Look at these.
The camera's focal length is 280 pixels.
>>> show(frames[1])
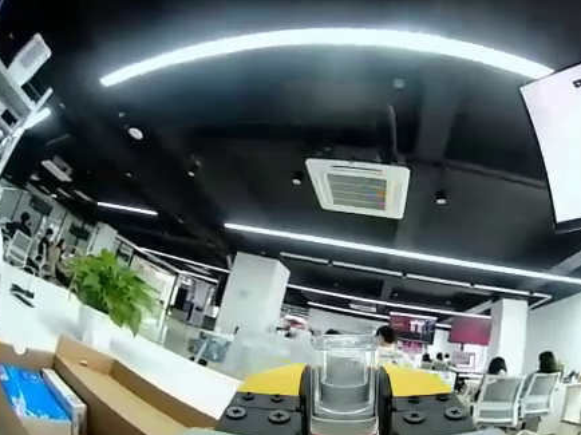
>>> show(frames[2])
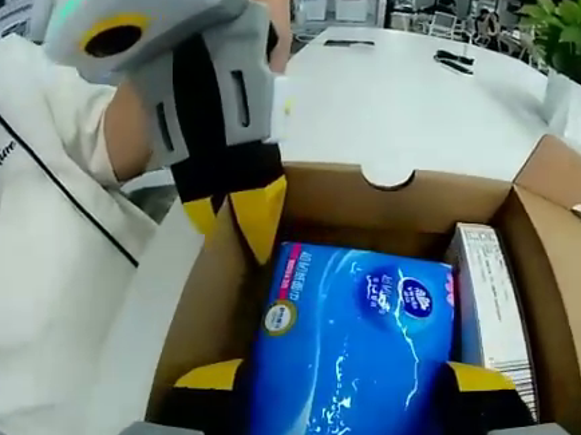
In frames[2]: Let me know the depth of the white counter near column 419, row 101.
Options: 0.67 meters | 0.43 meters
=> 0.43 meters
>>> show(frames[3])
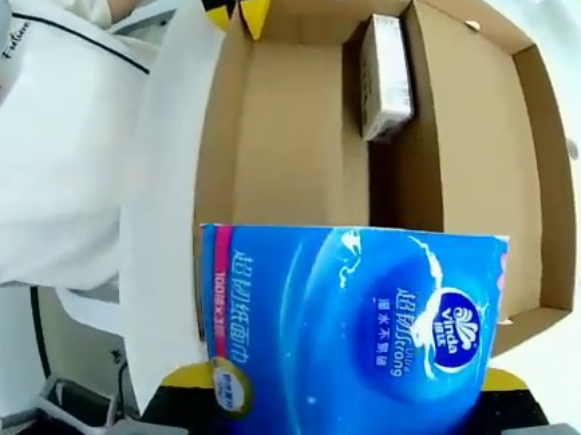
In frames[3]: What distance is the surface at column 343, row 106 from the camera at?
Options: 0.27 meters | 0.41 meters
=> 0.27 meters
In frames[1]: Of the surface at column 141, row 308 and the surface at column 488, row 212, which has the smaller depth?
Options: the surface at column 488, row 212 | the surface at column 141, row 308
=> the surface at column 141, row 308
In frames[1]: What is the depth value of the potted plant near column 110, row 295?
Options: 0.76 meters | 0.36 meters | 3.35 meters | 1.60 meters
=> 0.76 meters
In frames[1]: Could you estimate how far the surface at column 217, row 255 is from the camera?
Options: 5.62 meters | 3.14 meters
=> 5.62 meters
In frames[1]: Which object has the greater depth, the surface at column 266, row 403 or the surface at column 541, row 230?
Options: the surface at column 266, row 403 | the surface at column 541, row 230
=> the surface at column 541, row 230
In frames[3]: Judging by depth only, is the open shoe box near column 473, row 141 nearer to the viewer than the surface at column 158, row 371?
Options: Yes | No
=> Yes
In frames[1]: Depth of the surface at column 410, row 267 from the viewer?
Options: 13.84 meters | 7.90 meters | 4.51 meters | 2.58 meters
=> 4.51 meters
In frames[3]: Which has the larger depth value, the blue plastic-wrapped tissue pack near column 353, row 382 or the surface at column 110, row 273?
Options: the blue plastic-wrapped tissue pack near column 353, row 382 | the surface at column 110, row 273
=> the surface at column 110, row 273
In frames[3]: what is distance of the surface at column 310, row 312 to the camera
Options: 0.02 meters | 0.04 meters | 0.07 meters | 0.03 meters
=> 0.07 meters
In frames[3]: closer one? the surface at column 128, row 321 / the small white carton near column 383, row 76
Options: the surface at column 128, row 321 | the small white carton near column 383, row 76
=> the small white carton near column 383, row 76
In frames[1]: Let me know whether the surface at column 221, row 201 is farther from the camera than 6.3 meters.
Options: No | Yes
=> No
